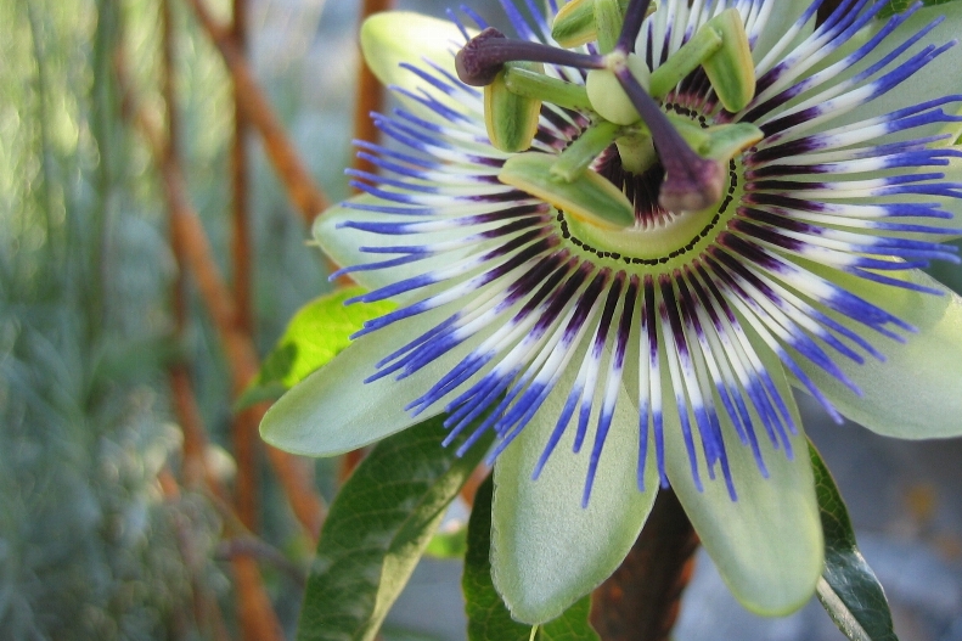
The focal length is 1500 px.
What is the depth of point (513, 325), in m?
0.16
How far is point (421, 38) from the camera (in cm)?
18.5
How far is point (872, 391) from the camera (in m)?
0.15
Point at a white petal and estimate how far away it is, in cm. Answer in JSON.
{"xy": [556, 517], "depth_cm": 15.2}
